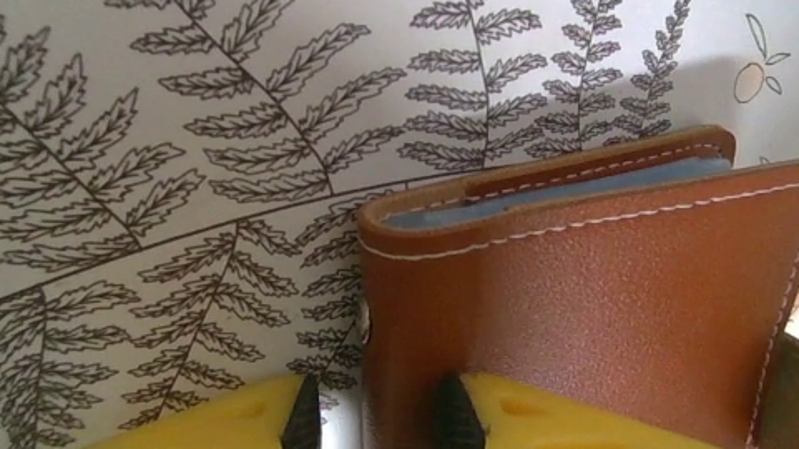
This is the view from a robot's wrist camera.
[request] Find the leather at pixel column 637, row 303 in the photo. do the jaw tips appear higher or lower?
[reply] lower
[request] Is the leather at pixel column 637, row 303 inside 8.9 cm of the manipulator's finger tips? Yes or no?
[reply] yes
